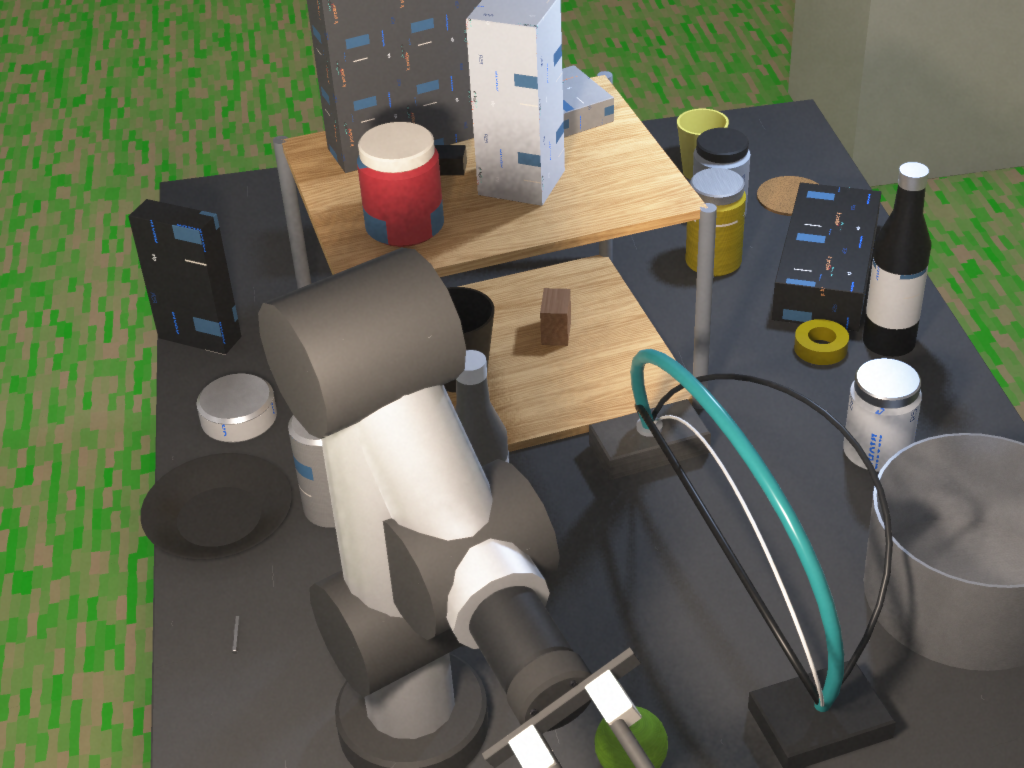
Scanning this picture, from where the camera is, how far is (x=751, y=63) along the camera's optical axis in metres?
4.096

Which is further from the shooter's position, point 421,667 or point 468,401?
point 468,401

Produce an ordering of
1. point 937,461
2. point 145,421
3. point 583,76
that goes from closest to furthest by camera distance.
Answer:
point 937,461
point 583,76
point 145,421

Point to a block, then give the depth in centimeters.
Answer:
(452, 159), 157.6 centimeters

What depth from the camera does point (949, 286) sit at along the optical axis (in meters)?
3.300

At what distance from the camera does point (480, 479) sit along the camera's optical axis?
1137 millimetres

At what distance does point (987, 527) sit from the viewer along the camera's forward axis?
1.520 m

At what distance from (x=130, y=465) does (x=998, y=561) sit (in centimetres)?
192.8

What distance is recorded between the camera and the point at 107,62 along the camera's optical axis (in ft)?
13.993

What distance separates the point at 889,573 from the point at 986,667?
160 millimetres

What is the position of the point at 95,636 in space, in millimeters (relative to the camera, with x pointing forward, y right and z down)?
(2642, -724, 439)

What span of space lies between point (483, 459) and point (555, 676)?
1.354 feet

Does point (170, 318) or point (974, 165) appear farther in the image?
point (974, 165)

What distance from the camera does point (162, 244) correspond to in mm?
1717

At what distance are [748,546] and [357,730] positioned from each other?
0.442 m

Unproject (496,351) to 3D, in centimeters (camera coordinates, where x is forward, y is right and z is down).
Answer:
(175.9, -1.8, -3.8)

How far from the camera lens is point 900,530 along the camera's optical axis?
152.3 centimetres

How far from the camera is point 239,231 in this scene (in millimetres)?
1993
